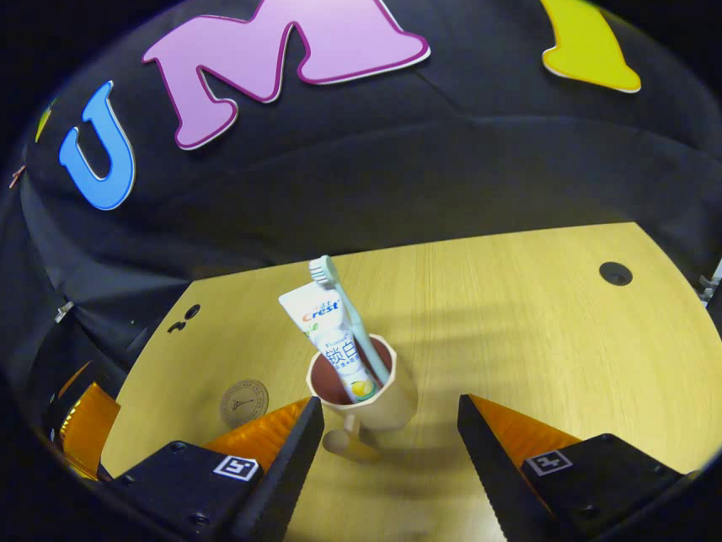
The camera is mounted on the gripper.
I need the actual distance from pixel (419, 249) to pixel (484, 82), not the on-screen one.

about 33 cm

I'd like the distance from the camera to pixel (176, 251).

about 57 cm

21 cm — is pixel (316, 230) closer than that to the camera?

no

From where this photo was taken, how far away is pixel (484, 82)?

about 22 cm

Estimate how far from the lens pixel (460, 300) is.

about 34 cm

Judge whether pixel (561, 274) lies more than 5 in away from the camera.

yes

